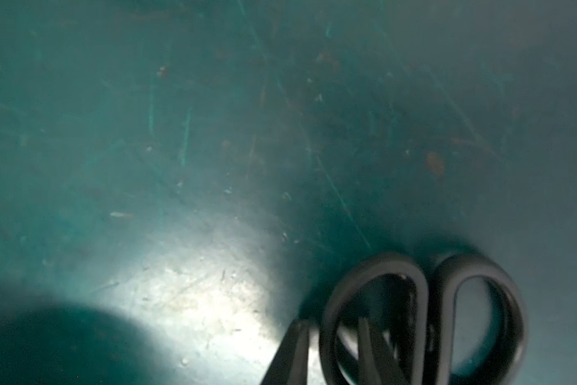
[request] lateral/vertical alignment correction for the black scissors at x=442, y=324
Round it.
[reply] right: 0.03 meters, up: 0.01 meters
